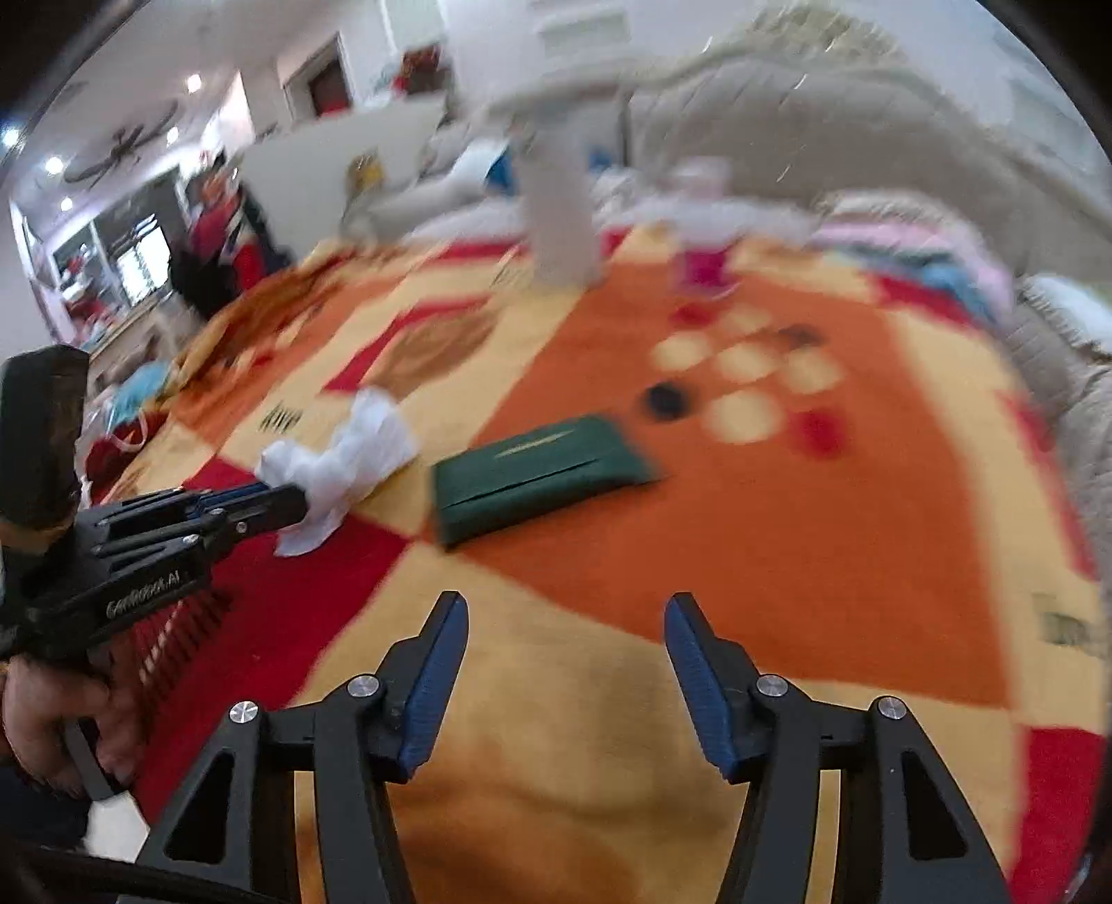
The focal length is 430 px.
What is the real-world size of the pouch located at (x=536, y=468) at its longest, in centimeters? approximately 8.6 cm
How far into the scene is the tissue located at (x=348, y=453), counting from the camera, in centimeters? approximately 17.8 cm
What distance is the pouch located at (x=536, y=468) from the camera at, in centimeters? approximately 17.4 cm
